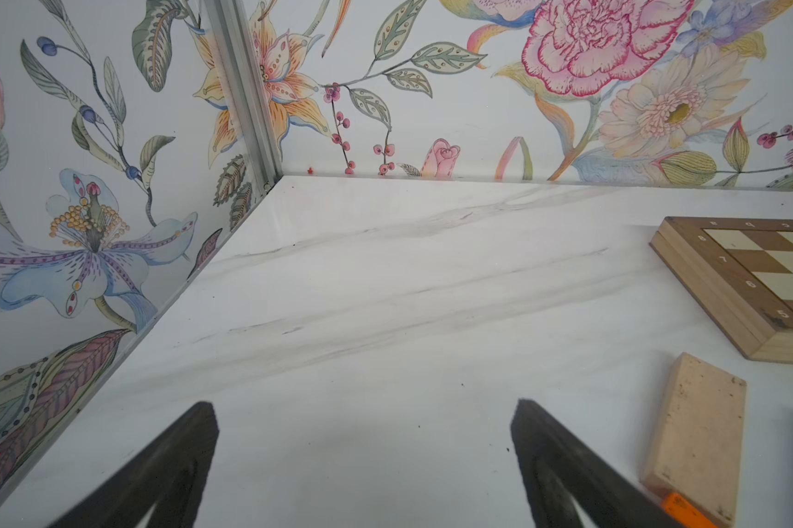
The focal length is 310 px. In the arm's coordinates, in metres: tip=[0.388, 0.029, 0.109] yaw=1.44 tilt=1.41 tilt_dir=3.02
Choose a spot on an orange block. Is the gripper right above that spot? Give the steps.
Orange block: pixel (678, 507)
Going straight down, the gripper lands at: (381, 527)
Gap right in the picture ≈ 0.142 m
Gap up in the picture ≈ 0.003 m
Picture right, in the arm's axes = (cos(yaw), sin(yaw)) = (cos(1.44), sin(1.44)) = (0.130, 0.991)
Picture up, in the arm's axes = (-sin(yaw), cos(yaw)) = (-0.991, 0.130)
Move = gap right × picture right + gap up × picture up = 0.142 × (0.130, 0.991) + 0.003 × (-0.991, 0.130) = (0.015, 0.141) m
Target = tip + move = (0.388, 0.029) + (0.015, 0.141) = (0.403, 0.170) m
Distance to move = √(0.015² + 0.141²) = 0.142 m
Lined up (within 0.02 m)? 0.142 ≥ 0.02, so no
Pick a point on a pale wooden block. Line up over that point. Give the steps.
Pale wooden block: pixel (693, 462)
Going straight down, the gripper lands at: (381, 527)
Gap right in the picture ≈ 0.162 m
Gap up in the picture ≈ 0.019 m
Picture right, in the arm's axes = (cos(yaw), sin(yaw)) = (cos(1.44), sin(1.44)) = (0.130, 0.991)
Picture up, in the arm's axes = (-sin(yaw), cos(yaw)) = (-0.991, 0.130)
Move = gap right × picture right + gap up × picture up = 0.162 × (0.130, 0.991) + 0.019 × (-0.991, 0.130) = (0.002, 0.163) m
Target = tip + move = (0.388, 0.029) + (0.002, 0.163) = (0.390, 0.192) m
Distance to move = √(0.002² + 0.163²) = 0.163 m
Lined up before the move (within 0.02 m)? 0.163 ≥ 0.02, so no
